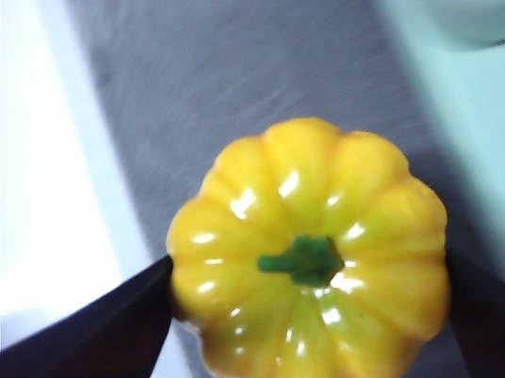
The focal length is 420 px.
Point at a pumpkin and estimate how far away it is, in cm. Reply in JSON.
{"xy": [310, 256], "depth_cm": 9.6}
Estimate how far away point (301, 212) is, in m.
0.099
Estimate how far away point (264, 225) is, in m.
0.099
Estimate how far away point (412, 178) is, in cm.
11.0
